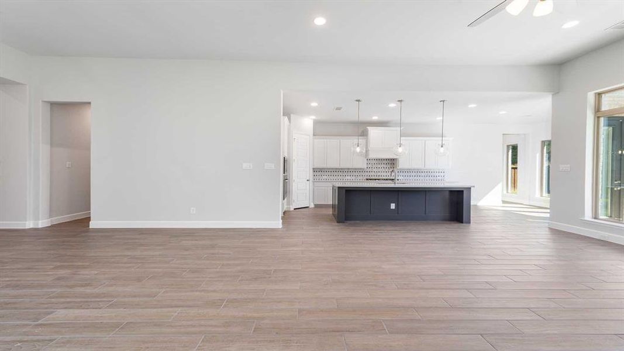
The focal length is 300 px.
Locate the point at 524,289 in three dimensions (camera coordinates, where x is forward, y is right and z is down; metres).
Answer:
(2.55, 1.83, 0.98)

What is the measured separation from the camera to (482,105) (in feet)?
22.2

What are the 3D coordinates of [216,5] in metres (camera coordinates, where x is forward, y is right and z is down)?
(3.51, -1.14, -2.01)

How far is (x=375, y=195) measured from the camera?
6262 mm

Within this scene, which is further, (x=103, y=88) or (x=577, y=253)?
(x=103, y=88)

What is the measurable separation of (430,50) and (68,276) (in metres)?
5.42

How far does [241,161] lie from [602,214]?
20.0ft

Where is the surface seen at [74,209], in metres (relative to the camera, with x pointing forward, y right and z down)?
(6.08, -4.88, 0.70)

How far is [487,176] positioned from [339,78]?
6.89 meters

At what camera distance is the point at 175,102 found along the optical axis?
5254 mm

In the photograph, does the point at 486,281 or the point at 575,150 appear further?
the point at 575,150

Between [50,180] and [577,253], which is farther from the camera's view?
[50,180]

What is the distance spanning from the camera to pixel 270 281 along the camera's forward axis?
2.69 m

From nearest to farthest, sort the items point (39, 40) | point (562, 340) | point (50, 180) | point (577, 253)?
1. point (562, 340)
2. point (577, 253)
3. point (39, 40)
4. point (50, 180)

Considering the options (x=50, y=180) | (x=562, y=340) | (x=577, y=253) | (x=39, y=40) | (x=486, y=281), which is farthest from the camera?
(x=50, y=180)

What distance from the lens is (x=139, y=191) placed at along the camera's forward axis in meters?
5.23

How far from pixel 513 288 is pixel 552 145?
14.1ft

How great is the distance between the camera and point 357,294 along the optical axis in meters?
2.41

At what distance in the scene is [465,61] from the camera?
5.16 m

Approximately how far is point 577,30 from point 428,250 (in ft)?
11.9

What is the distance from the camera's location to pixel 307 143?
27.5ft

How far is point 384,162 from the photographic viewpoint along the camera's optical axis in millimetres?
9344

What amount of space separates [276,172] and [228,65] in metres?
2.09
